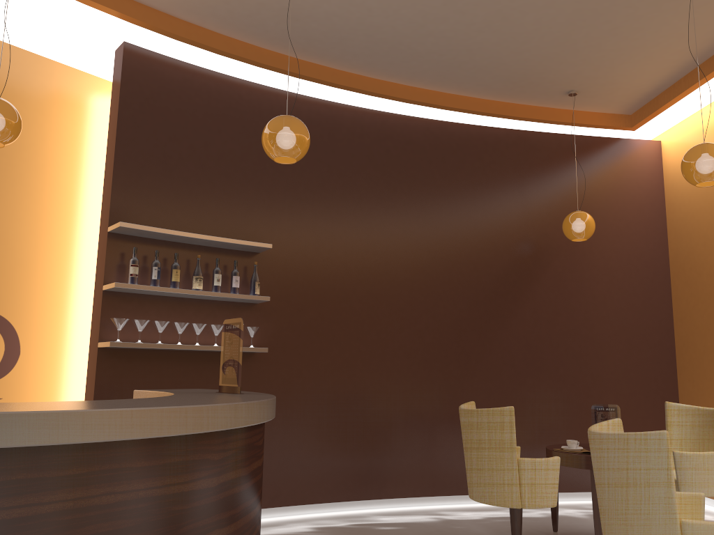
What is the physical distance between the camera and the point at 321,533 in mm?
4731

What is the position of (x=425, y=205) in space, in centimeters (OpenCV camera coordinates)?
(69, -62, 617)

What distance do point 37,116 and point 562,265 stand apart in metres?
5.09

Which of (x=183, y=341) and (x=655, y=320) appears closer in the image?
(x=183, y=341)

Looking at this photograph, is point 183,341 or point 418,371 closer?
point 183,341

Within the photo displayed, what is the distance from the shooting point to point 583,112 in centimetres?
656

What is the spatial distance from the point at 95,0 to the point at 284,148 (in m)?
2.09

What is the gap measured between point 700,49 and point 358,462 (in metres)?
4.66

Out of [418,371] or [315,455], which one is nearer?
[315,455]

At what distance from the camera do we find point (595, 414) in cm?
475

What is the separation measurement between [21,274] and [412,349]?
341 centimetres

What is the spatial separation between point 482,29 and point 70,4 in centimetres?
318

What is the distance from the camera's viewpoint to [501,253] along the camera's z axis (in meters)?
6.30

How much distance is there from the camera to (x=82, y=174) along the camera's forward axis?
17.5 ft

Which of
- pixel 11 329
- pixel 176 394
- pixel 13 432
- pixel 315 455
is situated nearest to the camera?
pixel 13 432

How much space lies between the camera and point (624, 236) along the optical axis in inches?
259

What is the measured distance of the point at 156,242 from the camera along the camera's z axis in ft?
16.1

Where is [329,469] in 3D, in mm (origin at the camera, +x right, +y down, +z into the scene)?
(-241, 1775, 5419)

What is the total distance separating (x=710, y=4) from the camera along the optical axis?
15.3 ft

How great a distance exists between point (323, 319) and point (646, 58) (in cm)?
368

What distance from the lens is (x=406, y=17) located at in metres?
4.89

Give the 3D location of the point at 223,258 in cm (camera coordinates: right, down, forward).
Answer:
(-113, -7, 522)

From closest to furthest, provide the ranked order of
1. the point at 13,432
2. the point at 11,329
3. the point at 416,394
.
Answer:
the point at 13,432, the point at 11,329, the point at 416,394
